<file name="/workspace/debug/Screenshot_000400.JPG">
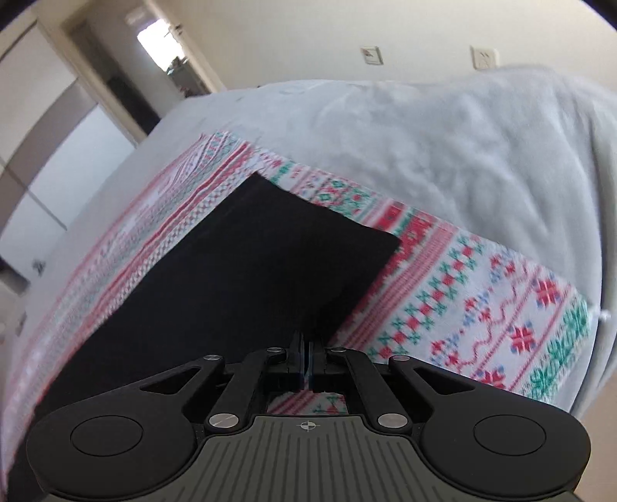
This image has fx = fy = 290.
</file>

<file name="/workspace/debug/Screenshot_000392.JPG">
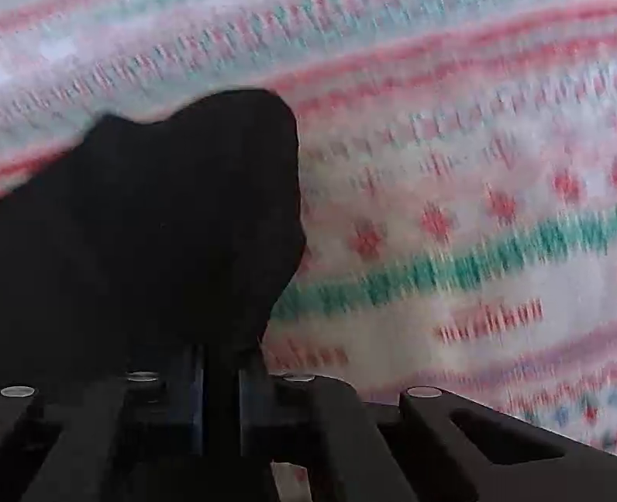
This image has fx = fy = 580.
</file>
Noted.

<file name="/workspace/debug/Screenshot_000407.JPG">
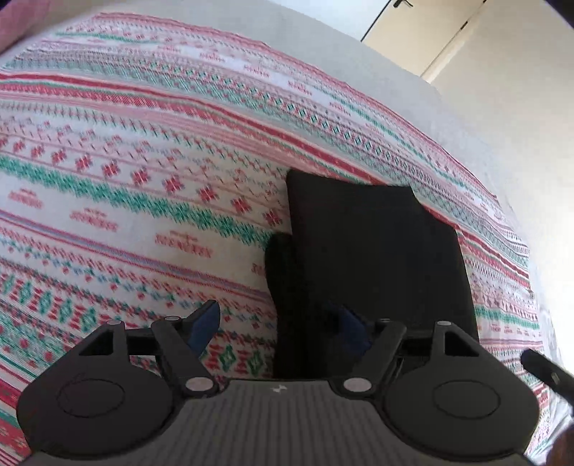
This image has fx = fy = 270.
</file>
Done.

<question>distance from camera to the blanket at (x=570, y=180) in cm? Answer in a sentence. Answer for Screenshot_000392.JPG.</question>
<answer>The camera is separated from the blanket at (x=570, y=180) by 22.1 centimetres.</answer>
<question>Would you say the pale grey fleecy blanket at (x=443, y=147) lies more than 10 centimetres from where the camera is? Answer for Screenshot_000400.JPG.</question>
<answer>Yes.</answer>
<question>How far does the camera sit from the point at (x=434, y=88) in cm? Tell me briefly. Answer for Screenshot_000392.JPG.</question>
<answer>The point at (x=434, y=88) is at a depth of 27.9 centimetres.</answer>
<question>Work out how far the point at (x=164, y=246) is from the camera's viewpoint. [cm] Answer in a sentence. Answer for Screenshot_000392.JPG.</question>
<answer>The distance from the camera to the point at (x=164, y=246) is 22.5 centimetres.</answer>
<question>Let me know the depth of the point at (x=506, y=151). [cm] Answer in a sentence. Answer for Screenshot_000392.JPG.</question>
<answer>By my estimate, the point at (x=506, y=151) is 24.1 centimetres from the camera.</answer>
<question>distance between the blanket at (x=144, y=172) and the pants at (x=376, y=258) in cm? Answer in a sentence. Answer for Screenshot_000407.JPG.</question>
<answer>The estimated distance from the pants at (x=376, y=258) to the blanket at (x=144, y=172) is 20.0 centimetres.</answer>
